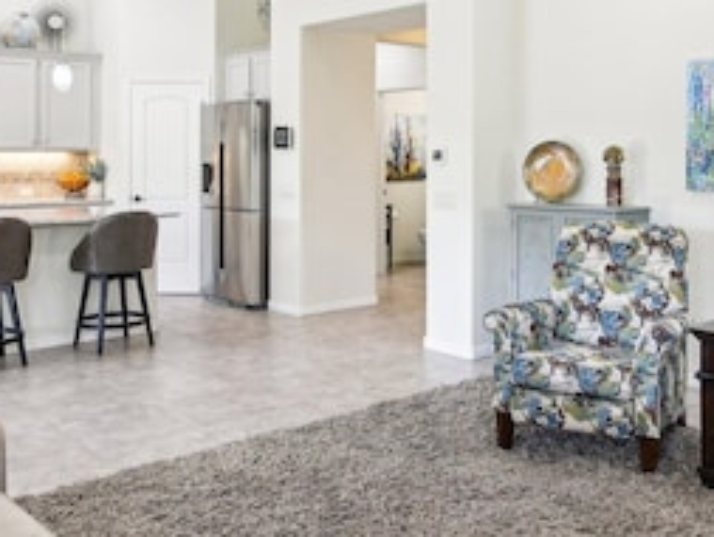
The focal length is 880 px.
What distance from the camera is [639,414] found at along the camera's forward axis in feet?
11.7

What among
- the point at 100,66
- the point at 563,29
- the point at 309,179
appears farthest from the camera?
the point at 100,66

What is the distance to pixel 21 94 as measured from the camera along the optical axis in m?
8.07

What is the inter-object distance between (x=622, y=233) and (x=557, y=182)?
4.20 ft

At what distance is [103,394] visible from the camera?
16.4 feet

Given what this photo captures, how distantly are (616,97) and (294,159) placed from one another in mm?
2814

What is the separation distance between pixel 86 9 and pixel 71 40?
0.36m

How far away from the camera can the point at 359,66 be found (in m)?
7.30

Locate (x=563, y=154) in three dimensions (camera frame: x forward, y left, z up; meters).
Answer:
(5.35, -1.28, 0.71)

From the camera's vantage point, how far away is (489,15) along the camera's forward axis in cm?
548

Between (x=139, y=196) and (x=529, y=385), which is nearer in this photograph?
(x=529, y=385)

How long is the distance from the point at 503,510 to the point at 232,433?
57.3 inches

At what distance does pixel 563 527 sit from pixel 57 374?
3.34 meters

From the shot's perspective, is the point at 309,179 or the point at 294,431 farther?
the point at 309,179

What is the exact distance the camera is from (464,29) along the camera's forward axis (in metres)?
5.49

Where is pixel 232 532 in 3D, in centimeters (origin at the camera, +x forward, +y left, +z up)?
(320, 41, -88)

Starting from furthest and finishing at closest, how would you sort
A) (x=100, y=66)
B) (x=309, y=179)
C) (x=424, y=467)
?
1. (x=100, y=66)
2. (x=309, y=179)
3. (x=424, y=467)

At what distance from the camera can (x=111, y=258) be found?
577 cm

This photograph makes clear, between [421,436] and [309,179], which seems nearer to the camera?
[421,436]

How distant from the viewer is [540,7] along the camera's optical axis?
217 inches

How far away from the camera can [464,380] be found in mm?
5132

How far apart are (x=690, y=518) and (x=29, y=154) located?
23.0 feet

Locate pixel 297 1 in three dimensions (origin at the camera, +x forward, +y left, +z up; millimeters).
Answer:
(6835, 466, 2126)
